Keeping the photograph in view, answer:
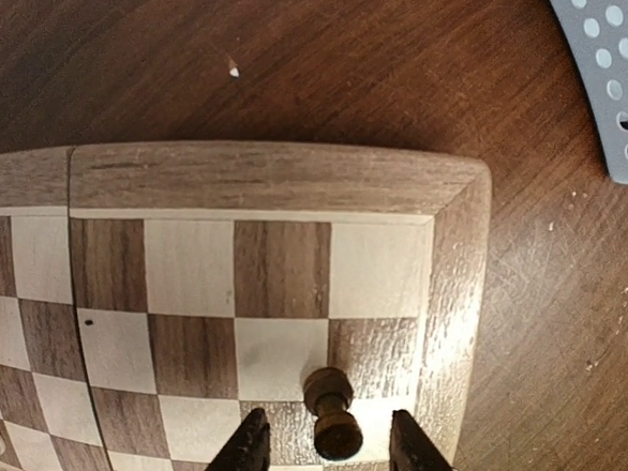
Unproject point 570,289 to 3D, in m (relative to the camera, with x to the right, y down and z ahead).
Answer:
(0.126, 0.026, 0.145)

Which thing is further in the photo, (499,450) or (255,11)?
(499,450)

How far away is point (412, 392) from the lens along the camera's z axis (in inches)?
4.63

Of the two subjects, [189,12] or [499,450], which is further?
[499,450]

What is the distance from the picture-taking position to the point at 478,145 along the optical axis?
13.5 centimetres

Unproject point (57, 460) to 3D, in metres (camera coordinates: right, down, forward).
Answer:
(-0.116, 0.100, 0.112)

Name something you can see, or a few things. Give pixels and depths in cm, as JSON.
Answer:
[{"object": "board", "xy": [264, 176], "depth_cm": 10.6}]

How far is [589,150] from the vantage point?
0.454 feet

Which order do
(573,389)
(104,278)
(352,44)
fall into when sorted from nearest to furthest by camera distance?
1. (104,278)
2. (352,44)
3. (573,389)

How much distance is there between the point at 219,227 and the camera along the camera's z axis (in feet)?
0.351

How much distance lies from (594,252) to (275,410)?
0.544ft

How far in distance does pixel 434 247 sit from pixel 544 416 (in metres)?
0.135

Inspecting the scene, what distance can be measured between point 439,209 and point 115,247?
4.17 inches

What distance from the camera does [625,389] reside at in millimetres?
156

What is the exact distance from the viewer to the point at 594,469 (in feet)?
0.534

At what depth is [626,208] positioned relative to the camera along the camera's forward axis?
0.143m

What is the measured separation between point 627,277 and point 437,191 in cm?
14.5

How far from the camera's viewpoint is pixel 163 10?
0.398ft
